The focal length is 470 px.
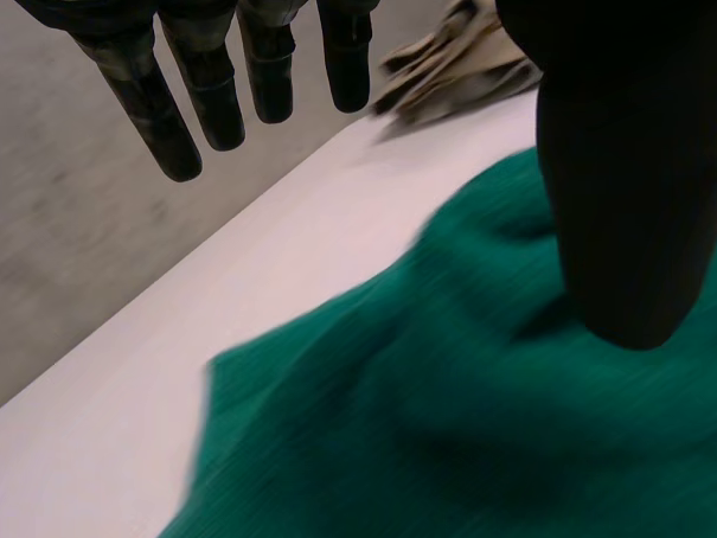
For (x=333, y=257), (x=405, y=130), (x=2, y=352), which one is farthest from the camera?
(x=405, y=130)

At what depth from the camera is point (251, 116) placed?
74.5 cm

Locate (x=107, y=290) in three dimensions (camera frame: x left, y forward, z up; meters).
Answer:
(0.315, 0.580, -0.028)

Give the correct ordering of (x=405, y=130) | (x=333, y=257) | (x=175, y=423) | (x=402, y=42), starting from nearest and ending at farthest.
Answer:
(x=175, y=423) → (x=333, y=257) → (x=405, y=130) → (x=402, y=42)

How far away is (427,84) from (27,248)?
0.495m

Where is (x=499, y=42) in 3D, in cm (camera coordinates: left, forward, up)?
(-14.7, 48.5, 23.7)

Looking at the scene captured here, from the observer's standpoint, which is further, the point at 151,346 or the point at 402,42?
the point at 402,42

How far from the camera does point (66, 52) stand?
558 millimetres

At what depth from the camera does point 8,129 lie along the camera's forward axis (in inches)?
20.19

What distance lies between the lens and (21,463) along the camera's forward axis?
357mm

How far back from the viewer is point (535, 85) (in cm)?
51.3

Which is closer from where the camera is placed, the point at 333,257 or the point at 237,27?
the point at 333,257

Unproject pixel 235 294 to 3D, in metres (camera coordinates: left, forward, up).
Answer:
(0.115, 0.433, -0.024)

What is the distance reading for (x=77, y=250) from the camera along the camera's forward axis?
557 millimetres

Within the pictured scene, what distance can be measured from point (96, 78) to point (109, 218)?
175mm

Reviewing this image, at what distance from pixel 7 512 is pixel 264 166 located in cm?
56.9

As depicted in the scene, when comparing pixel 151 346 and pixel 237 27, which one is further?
pixel 237 27

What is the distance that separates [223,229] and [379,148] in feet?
0.838

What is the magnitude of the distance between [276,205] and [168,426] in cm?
39.5

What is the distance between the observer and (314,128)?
845mm

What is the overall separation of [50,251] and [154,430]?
348 millimetres

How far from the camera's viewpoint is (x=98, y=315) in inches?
22.47

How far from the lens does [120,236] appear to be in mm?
594
